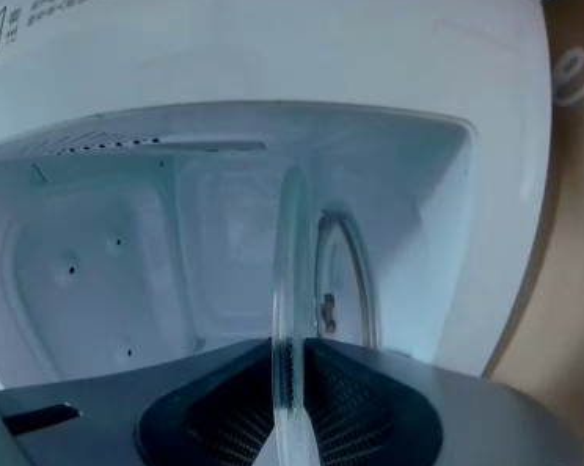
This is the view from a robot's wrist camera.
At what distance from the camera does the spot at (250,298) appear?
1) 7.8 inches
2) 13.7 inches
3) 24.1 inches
2) 13.7 inches
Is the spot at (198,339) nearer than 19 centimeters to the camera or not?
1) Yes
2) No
2) No
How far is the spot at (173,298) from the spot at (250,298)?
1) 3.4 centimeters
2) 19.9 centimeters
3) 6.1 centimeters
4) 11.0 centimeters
4) 11.0 centimeters
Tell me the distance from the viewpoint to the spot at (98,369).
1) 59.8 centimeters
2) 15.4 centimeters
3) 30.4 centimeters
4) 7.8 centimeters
2) 15.4 centimeters
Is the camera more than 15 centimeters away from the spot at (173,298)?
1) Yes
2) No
1) Yes
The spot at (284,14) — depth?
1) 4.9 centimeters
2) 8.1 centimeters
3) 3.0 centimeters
3) 3.0 centimeters
